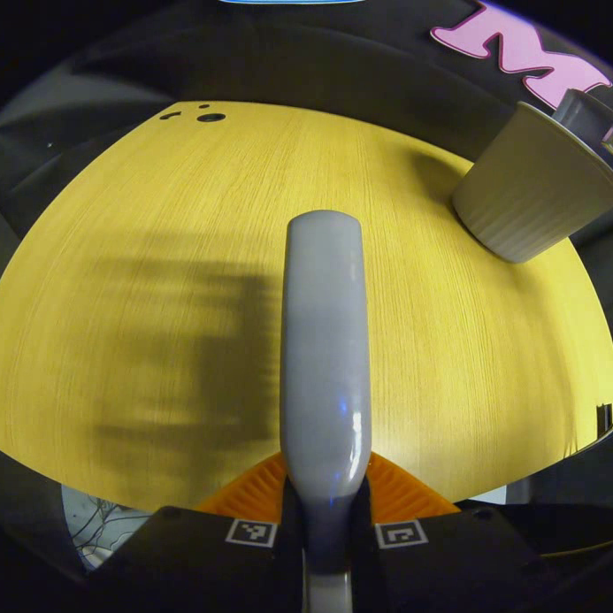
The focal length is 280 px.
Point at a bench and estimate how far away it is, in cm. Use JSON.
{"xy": [453, 372], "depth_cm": 25.4}
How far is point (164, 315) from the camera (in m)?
0.197
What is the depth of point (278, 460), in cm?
11.6
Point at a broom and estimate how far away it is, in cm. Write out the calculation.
Pixel: (326, 354)
Edge pixels: (280, 423), (371, 423)
Apparent size = 371 - 280 = 91 px
Physical size ≈ 3.5 cm
Depth = focal length × physical size / apparent size = 280 × 3.5 / 91 = 10.8 cm
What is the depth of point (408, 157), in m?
0.400
